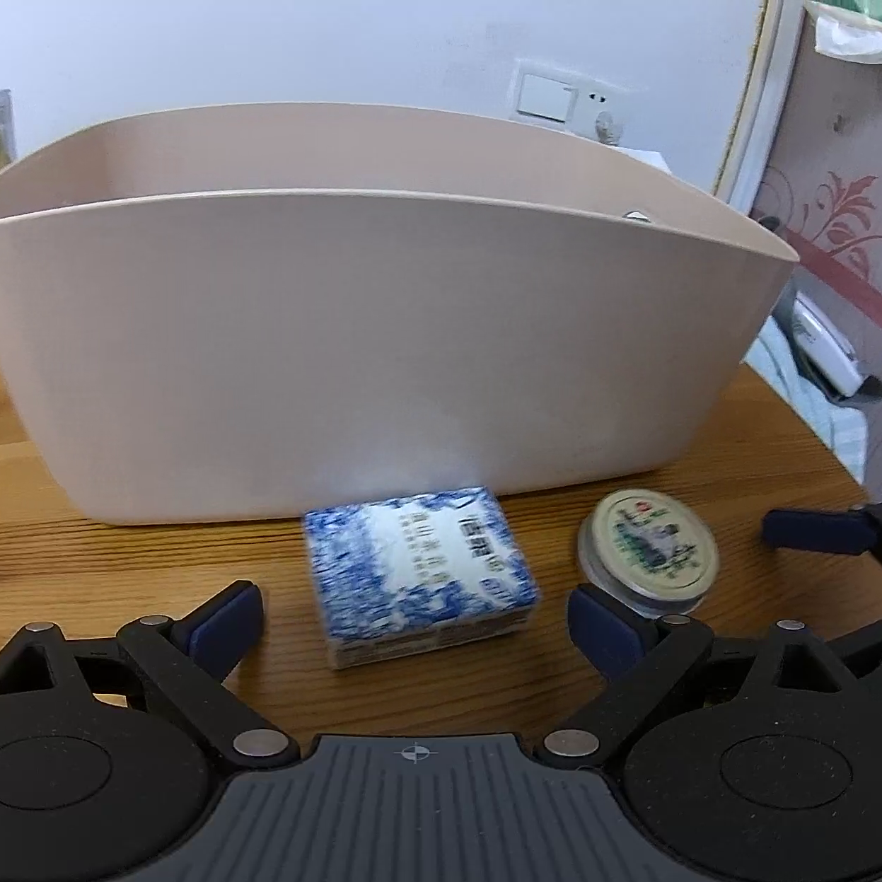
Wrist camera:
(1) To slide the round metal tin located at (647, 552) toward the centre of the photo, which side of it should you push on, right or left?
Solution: Right
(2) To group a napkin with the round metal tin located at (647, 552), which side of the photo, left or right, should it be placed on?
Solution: Right
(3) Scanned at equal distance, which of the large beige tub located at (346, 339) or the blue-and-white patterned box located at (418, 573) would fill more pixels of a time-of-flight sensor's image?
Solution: The large beige tub
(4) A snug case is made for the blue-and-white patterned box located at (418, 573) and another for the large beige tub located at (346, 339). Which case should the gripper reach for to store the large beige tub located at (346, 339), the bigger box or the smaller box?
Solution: The bigger box
